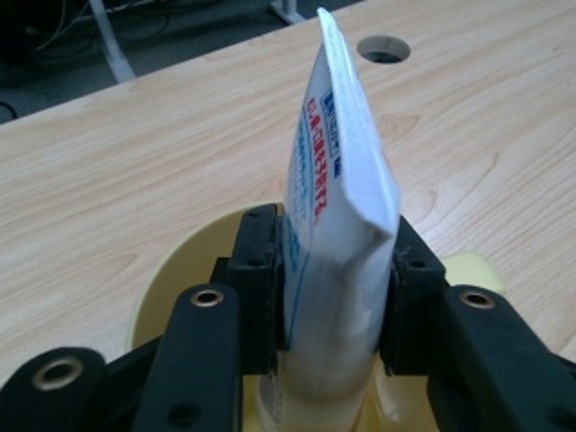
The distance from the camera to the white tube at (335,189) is 6.8cm.
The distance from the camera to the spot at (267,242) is 9.0cm.
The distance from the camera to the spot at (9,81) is 140.9cm.
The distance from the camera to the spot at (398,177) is 26.9cm.
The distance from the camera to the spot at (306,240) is 7.2cm.
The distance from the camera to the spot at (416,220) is 24.7cm.
